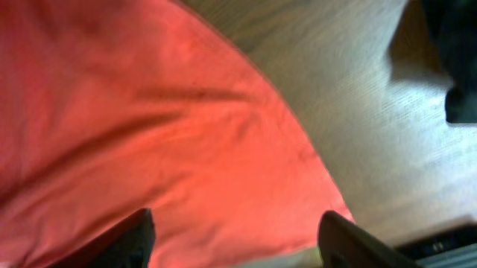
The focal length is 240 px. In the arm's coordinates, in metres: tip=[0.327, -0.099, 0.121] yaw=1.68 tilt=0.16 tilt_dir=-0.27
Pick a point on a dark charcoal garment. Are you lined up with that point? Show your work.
Dark charcoal garment: at (451, 14)
Where the gripper would land: (246, 93)
Error right in the image ≈ 0.123 m
Error up in the image ≈ 0.063 m
Image right, in the arm's axes = (cos(yaw), sin(yaw)) = (cos(1.68), sin(1.68)) = (-0.109, 0.994)
Image up, in the arm's axes = (-sin(yaw), cos(yaw)) = (-0.994, -0.109)
Move = error right × image right + error up × image up = 0.123 × (-0.109, 0.994) + 0.063 × (-0.994, -0.109) = (-0.076, 0.115) m
Goal = tip + move = (0.327, -0.099) + (-0.076, 0.115) = (0.251, 0.016) m
Distance to move = √((-0.076)² + 0.115²) = 0.138 m
Lined up (within 0.02 m)? 0.138 ≥ 0.02, so no
